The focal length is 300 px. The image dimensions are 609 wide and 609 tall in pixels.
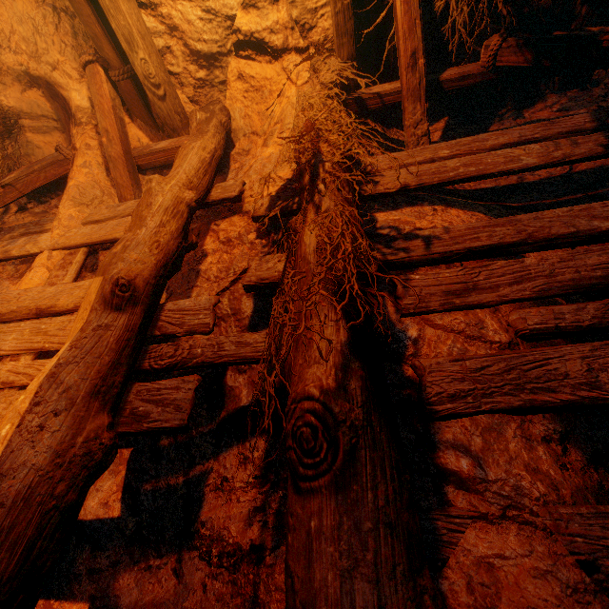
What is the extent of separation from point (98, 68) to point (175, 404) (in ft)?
10.1

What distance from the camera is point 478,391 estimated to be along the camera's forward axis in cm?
115

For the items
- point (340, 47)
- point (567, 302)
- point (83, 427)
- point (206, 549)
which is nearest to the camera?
point (83, 427)

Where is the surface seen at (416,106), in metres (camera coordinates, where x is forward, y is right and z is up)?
(2.37, 0.87, 1.54)

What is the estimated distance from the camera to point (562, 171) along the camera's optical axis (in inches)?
96.9

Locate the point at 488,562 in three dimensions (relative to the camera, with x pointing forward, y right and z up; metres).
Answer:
(0.82, 0.50, -0.70)

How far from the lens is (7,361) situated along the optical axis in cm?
185

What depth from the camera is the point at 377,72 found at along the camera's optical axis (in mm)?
2711

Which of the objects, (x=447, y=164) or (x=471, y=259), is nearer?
(x=471, y=259)

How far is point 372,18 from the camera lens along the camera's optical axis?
2.46 meters

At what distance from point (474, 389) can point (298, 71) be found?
3010 millimetres

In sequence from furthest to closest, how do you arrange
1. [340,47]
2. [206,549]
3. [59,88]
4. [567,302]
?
[59,88], [340,47], [567,302], [206,549]

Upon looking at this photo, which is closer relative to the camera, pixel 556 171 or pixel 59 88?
pixel 556 171

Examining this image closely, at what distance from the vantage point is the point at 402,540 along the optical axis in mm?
715

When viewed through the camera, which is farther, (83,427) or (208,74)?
(208,74)

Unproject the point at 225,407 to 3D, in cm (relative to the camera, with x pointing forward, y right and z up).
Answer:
(168, -44, -57)

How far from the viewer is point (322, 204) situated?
58.4 inches

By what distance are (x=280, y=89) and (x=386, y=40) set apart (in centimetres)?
99

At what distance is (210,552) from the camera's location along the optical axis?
122 cm

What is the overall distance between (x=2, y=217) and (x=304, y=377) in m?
3.77

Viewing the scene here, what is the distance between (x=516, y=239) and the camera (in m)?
1.55

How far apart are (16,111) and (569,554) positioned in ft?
16.1

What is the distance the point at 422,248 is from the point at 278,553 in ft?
4.93
